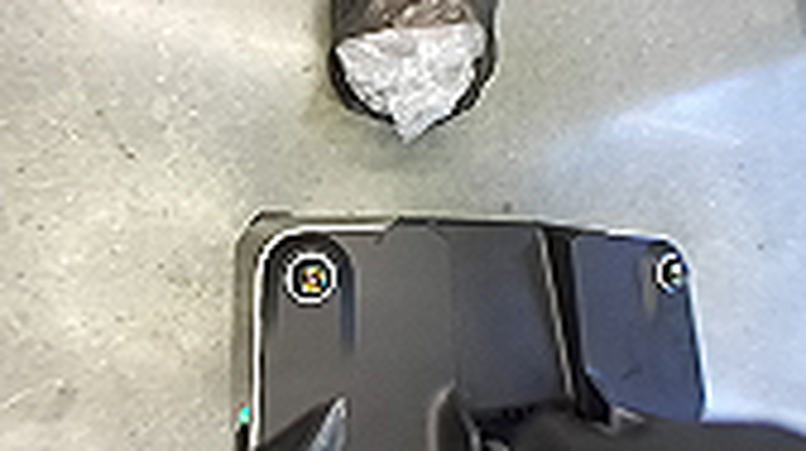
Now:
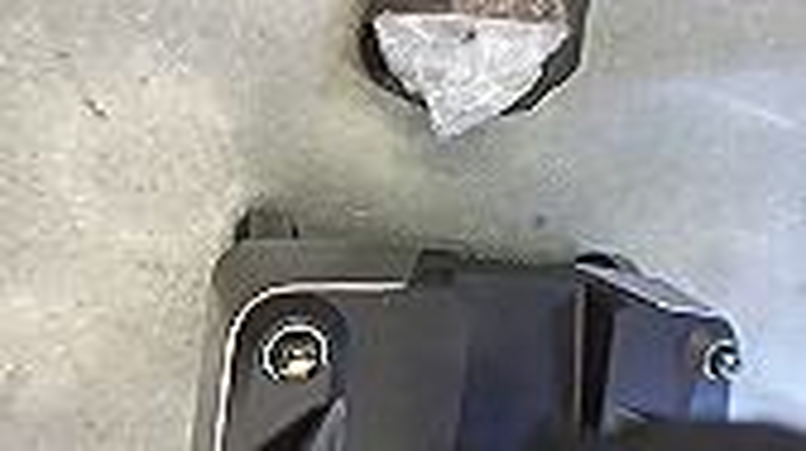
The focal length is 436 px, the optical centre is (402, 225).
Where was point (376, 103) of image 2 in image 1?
[351, 124]
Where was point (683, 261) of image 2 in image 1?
[644, 231]
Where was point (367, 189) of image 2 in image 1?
[353, 193]
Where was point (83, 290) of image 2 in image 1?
[122, 306]
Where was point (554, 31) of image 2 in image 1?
[470, 31]
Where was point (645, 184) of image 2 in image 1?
[591, 167]
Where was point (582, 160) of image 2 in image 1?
[531, 153]
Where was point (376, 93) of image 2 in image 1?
[349, 116]
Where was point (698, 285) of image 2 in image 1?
hidden
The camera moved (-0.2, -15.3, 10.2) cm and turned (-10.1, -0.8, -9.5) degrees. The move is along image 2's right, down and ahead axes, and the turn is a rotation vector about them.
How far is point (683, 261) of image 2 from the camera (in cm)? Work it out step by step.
Same point in image 1: (644, 231)
Lens distortion: small
Corrected for the turn = (644, 231) rotated by (10.1, 0.8, 9.5) degrees = (655, 195)
Parallax in y = 195 - 261 = -66 px
Pixels from centre = 195 - 225 = -30 px
Depth = (focal length * move down - pixels from centre * move ahead) / parallax = (436 * (-15.3) - (-30) * 10.2) / (-66) = (-6670.8 - (-306)) / (-66) = -6364.8 / (-66) = 96.4 cm
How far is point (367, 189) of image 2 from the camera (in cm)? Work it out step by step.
Same point in image 1: (353, 193)
Lens distortion: small
Corrected for the turn = (353, 193) rotated by (10.1, 0.8, 9.5) degrees = (370, 107)
Parallax in y = 107 - 189 = -82 px
Pixels from centre = 107 - 225 = -118 px
Depth = (focal length * move down - pixels from centre * move ahead) / parallax = (436 * (-15.3) - (-118) * 10.2) / (-82) = (-6670.8 - (-1203.6)) / (-82) = -5467.2 / (-82) = 66.7 cm
